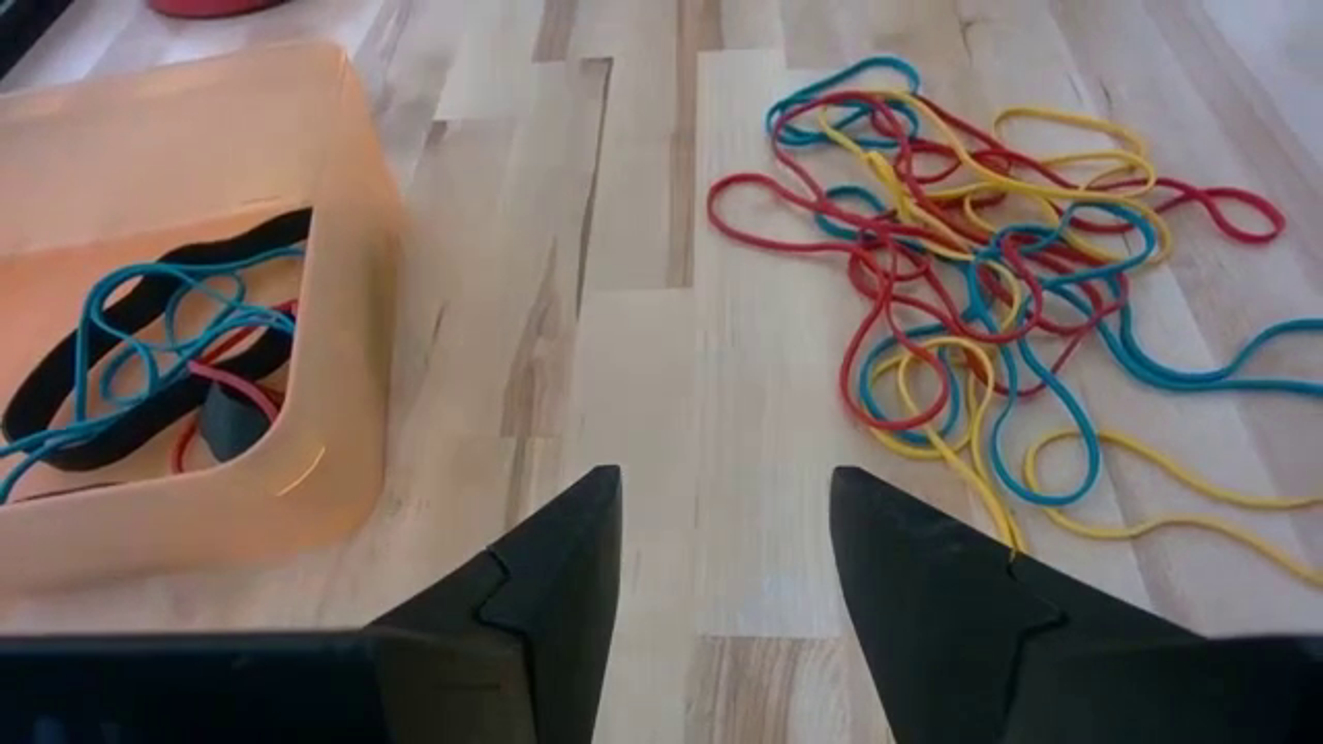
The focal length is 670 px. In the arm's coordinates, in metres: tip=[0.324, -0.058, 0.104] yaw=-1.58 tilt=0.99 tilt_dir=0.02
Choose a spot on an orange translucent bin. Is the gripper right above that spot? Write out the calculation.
Orange translucent bin: pixel (162, 156)
Going straight down, the gripper lands at: (720, 653)
Offset right in the image ≈ -0.225 m
Offset up in the image ≈ 0.189 m
Image right, in the arm's axes = (cos(yaw), sin(yaw)) = (cos(-1.58), sin(-1.58)) = (-0.009, -1.000)
Image up, in the arm's axes = (-sin(yaw), cos(yaw)) = (1.000, -0.009)
Move = offset right × image right + offset up × image up = -0.225 × (-0.009, -1.000) + 0.189 × (1.000, -0.009) = (0.191, 0.223) m
Target = tip + move = (0.324, -0.058) + (0.191, 0.223) = (0.515, 0.165) m
Length of the move = √(0.191² + 0.223²) = 0.294 m
Lined up (within 0.02 m)? 0.294 ≥ 0.02, so no
